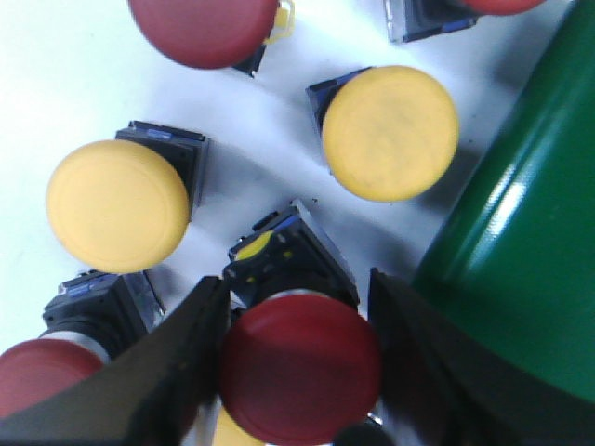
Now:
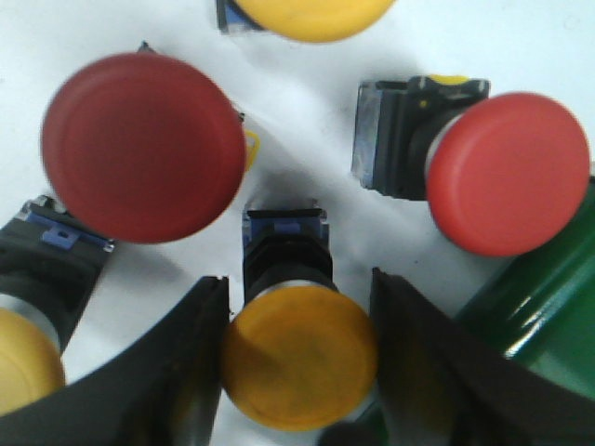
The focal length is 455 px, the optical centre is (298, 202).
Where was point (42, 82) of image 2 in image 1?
[122, 30]
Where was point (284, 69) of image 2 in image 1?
out of view
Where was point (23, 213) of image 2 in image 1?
[131, 127]
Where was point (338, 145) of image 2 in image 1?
[370, 21]
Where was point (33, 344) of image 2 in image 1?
[157, 160]
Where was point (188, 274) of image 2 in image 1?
[270, 170]
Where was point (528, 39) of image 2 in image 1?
out of view
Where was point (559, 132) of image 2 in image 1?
out of view
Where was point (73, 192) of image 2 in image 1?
[159, 30]
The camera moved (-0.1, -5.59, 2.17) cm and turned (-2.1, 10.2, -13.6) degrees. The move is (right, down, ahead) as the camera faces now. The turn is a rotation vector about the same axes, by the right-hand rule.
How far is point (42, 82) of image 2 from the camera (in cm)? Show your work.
In image 1: (122, 30)
Lens distortion: small
With the camera's turn undone = (122, 30) rotated by (2.1, -10.2, 13.6) degrees = (72, -55)
Parallax in y = -55 - 82 = -137 px
Pixels from centre = -55 - 202 = -257 px
Depth = (focal length * move down - pixels from centre * move ahead) / parallax = (455 * (-5.59) - (-257) * 2.17) / (-137) = (-2543.45 - (-557.69)) / (-137) = -1985.76 / (-137) = 14.5 cm
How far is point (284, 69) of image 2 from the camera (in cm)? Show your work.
In image 1: out of view, so can't triangulate
Estimated depth ~ 15.9 cm
